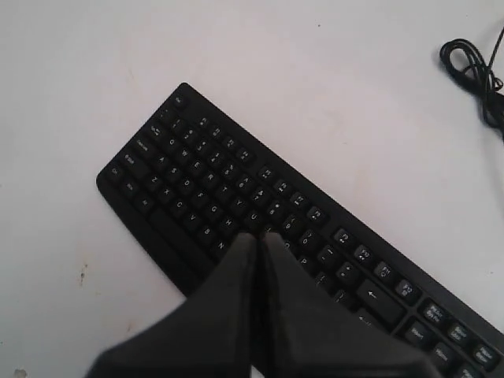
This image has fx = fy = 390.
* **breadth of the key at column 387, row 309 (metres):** 0.016
